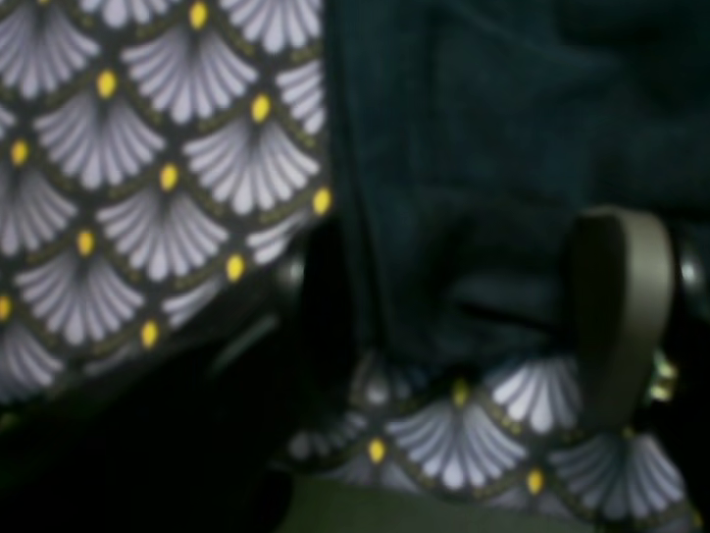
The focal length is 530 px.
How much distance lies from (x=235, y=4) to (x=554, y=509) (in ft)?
0.47

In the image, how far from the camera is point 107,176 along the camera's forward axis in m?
0.15

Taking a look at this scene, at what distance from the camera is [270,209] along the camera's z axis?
13.8 cm

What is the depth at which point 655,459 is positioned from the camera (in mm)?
108

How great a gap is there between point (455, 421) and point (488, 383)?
12 millimetres

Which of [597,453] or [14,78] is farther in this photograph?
[14,78]

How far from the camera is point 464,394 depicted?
4.76 inches

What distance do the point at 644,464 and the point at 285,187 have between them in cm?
10.7

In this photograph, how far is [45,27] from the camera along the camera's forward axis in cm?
15.1

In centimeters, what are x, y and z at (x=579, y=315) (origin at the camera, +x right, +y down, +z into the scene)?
(4.2, 0.9, 9.3)

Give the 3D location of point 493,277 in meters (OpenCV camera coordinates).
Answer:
(0.028, 0.002, 0.105)

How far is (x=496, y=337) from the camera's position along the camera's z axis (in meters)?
0.10

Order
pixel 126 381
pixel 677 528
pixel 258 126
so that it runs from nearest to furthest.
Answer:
pixel 126 381
pixel 677 528
pixel 258 126

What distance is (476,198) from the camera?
10.7 cm

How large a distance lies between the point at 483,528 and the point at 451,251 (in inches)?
35.83

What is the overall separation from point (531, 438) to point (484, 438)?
1.1 centimetres

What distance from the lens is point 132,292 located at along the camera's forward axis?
14.8 cm

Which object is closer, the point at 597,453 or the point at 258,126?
the point at 597,453

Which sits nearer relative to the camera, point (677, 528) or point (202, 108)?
point (677, 528)

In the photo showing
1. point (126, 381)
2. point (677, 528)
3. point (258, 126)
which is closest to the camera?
point (126, 381)

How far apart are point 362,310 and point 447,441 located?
39mm

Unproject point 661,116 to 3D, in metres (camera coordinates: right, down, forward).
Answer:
(0.061, -0.031, 0.098)

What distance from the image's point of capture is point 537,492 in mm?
116
